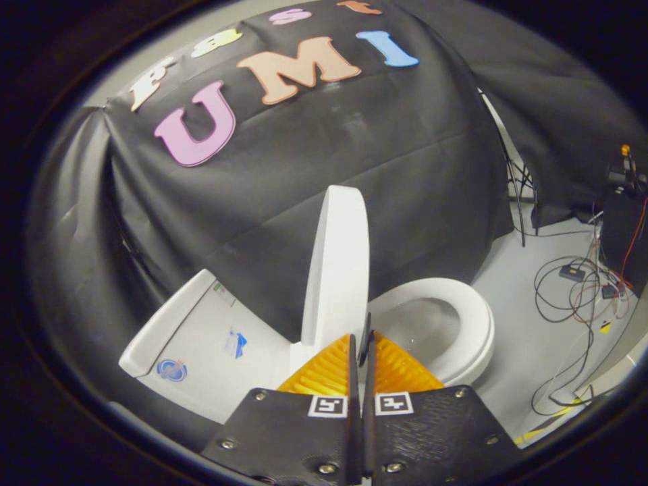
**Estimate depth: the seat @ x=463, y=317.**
I'd say 0.298 metres.

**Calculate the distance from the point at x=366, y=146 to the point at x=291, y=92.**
Close to 0.335 metres.

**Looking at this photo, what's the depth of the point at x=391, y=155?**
Maybe 0.630 metres.

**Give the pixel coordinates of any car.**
I can't see the car here.

